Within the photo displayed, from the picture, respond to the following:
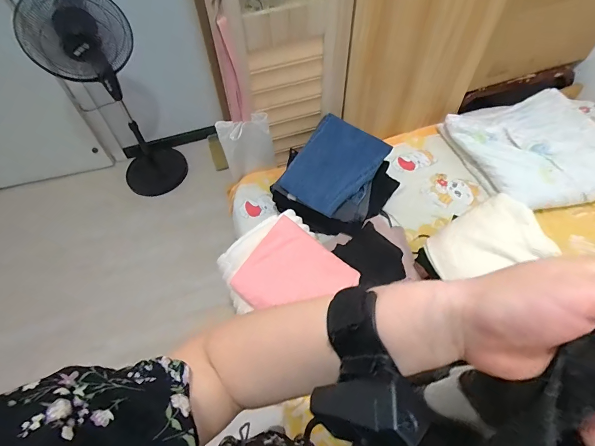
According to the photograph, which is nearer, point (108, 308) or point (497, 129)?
point (497, 129)

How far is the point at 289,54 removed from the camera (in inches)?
35.93

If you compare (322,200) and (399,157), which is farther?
(399,157)

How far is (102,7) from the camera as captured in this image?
3.501 ft

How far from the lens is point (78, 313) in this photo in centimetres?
141.1

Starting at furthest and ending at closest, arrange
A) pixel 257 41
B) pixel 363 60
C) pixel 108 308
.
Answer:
pixel 108 308 → pixel 363 60 → pixel 257 41

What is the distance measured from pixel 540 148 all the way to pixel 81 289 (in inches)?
69.88

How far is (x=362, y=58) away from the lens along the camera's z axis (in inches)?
39.11

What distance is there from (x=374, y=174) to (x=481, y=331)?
0.833 metres

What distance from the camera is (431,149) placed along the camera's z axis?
4.116 feet

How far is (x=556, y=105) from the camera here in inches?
51.85

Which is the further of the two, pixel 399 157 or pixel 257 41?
pixel 399 157

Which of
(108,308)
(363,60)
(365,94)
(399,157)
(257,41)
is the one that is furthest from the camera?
(108,308)

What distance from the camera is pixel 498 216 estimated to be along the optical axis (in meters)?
0.807

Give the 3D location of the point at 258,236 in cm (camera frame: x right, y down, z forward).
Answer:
(-11.2, 3.7, 94.4)

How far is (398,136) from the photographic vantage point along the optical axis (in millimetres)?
1292

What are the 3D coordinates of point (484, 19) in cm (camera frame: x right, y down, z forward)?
(55.0, -60.3, 102.3)

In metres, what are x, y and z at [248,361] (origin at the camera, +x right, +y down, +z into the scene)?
(-0.039, 0.106, 0.266)

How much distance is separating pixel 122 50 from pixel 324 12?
2.832ft

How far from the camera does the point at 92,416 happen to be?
180 millimetres

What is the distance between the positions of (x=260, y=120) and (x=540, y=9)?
1.021m

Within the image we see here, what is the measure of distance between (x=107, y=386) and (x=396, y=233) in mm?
950

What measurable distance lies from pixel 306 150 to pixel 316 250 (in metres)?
0.313
